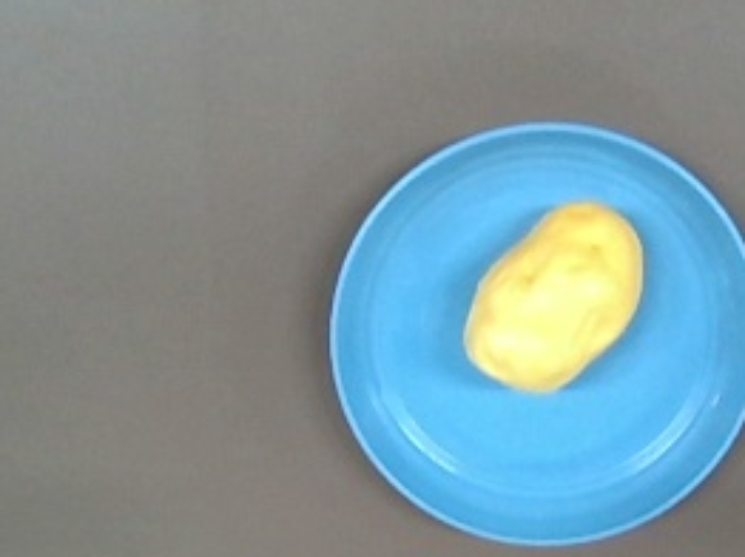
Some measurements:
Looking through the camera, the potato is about 475 mm away.
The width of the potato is 59 mm.
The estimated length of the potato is 92 mm.
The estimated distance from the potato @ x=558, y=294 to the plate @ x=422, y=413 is 102 mm.
